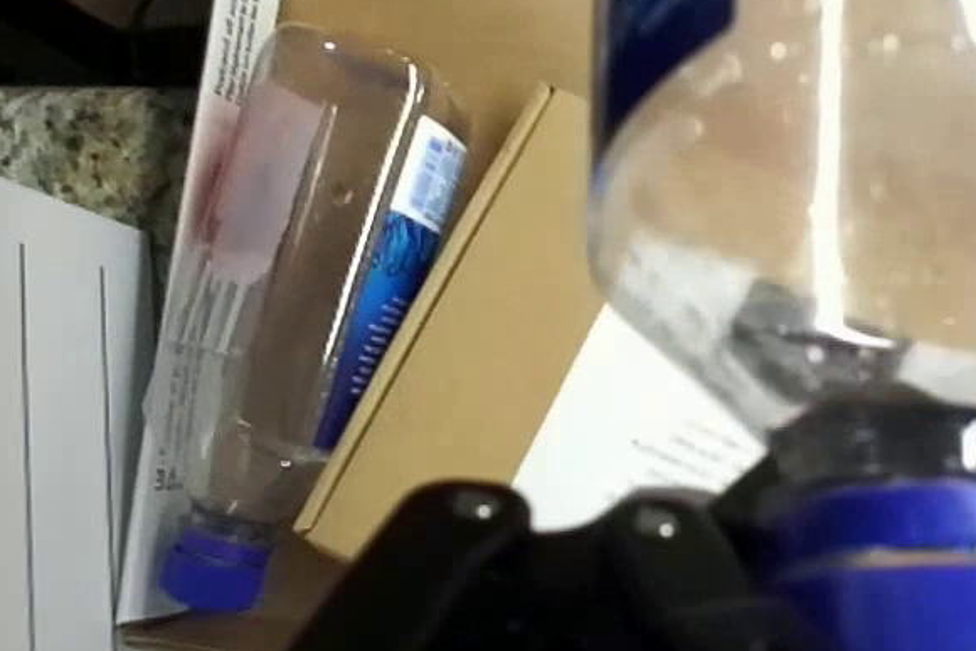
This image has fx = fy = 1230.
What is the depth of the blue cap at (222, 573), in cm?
36.5
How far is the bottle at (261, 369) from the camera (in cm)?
37.8
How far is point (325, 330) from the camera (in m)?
0.367
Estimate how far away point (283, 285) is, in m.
0.375
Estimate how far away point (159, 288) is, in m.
0.437
